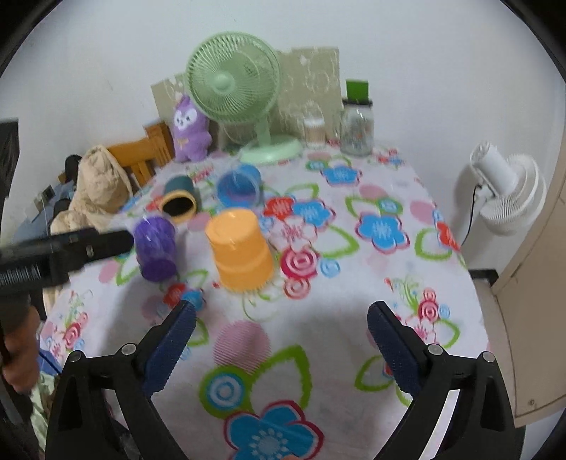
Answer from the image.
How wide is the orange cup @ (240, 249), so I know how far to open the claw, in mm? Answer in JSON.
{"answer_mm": 55}
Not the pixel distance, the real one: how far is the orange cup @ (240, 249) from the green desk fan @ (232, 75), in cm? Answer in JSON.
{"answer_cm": 34.4}
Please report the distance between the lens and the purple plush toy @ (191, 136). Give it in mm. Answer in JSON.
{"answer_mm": 532}
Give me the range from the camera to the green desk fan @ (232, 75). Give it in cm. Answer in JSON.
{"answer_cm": 31.6}
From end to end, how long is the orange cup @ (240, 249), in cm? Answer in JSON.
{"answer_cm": 9.1}
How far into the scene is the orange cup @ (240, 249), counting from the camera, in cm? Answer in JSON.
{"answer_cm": 20.1}
